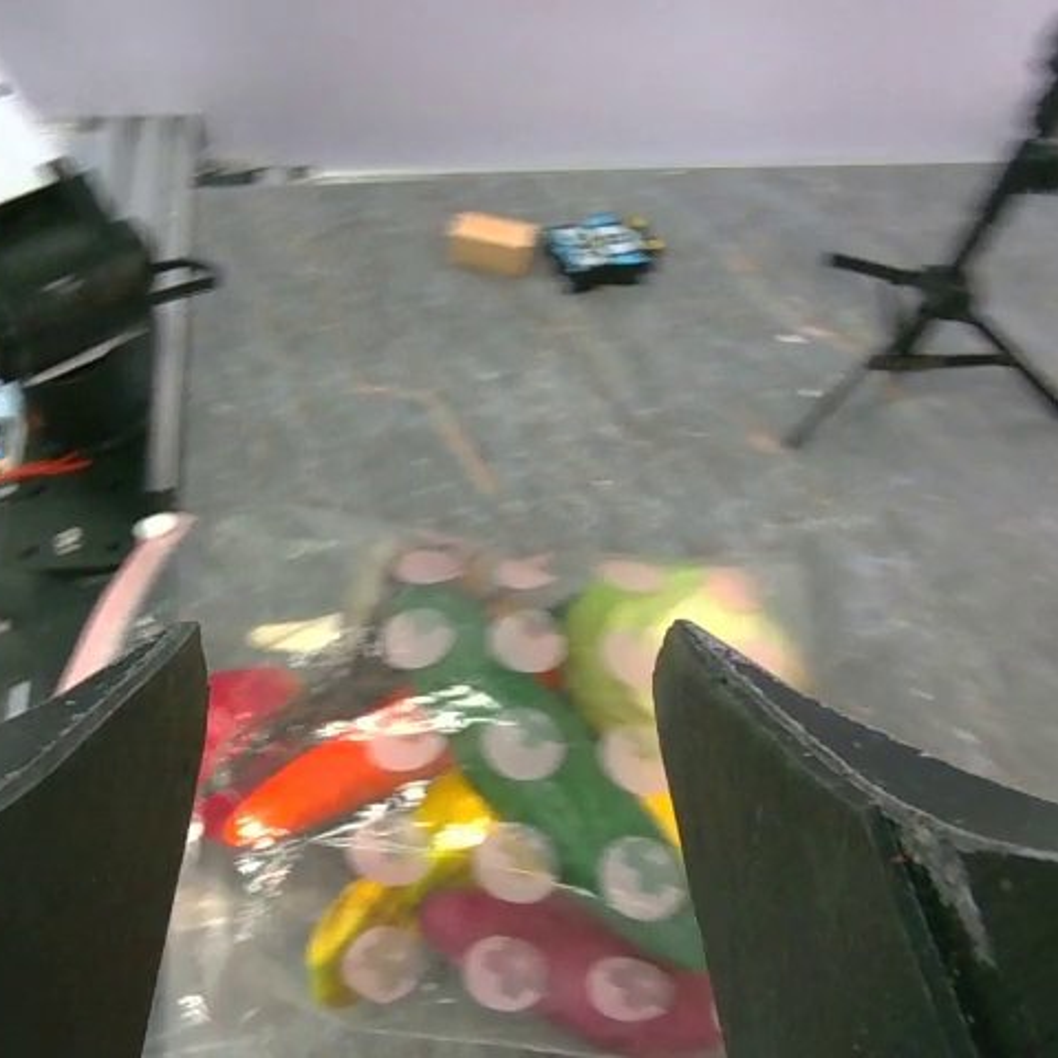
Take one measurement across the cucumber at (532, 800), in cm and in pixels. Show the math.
Actual size ≈ 14.5 cm
Endpoints: (393, 607), (637, 946)
Apparent size = sqrt((637 - 393)^2 + (946 - 607)^2) = 418 px
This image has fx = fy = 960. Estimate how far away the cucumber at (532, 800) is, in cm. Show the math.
Distance from the camera = focal length * actual size / apparent size = 960 * 14.5 / 418 = 33.3 cm
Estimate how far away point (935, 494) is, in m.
0.539
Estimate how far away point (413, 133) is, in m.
0.747
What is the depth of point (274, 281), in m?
0.616
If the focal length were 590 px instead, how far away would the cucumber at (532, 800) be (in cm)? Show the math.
Distance from the camera = focal length * actual size / apparent size = 590 * 14.5 / 418 = 20.5 cm
